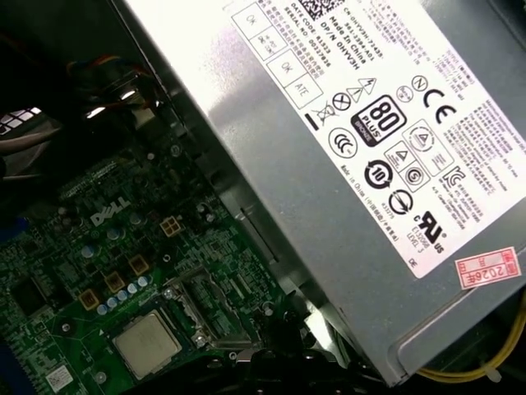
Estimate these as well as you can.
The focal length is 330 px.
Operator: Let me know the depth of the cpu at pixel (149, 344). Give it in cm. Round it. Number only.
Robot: 20
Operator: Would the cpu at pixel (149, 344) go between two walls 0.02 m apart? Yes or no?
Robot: No
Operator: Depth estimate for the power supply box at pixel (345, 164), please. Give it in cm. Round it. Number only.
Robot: 8
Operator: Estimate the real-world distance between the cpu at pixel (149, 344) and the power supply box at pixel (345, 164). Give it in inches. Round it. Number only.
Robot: 7
